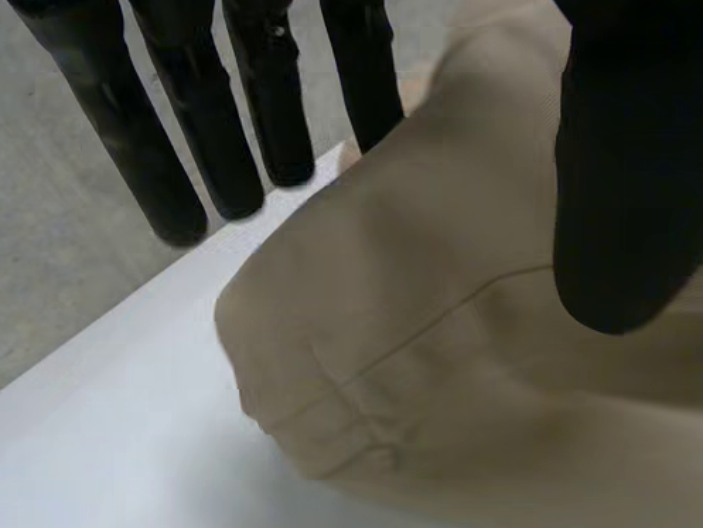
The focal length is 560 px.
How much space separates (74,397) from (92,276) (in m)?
0.16

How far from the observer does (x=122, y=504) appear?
282 mm

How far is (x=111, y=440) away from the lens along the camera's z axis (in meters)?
0.34

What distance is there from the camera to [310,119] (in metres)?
0.69

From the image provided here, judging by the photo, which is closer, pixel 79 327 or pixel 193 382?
pixel 193 382

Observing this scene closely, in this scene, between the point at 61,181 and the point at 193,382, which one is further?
the point at 61,181

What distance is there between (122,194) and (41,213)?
76mm

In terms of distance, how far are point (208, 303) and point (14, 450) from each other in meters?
0.17

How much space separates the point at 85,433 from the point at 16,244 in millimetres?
237

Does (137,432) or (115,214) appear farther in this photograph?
(115,214)

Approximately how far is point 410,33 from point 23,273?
578mm

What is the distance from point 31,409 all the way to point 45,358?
96mm

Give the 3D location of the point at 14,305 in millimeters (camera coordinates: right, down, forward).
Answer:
(-308, 38, 505)

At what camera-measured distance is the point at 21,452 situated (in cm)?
37.2

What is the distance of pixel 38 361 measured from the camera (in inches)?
20.26

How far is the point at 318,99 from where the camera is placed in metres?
0.69

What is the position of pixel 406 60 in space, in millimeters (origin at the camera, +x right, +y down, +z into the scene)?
(77, -283, 780)

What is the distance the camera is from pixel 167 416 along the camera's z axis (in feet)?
1.10

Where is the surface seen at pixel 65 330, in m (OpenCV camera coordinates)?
(-0.274, 0.064, 0.528)

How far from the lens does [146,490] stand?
0.930 ft

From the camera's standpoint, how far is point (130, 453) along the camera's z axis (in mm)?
317
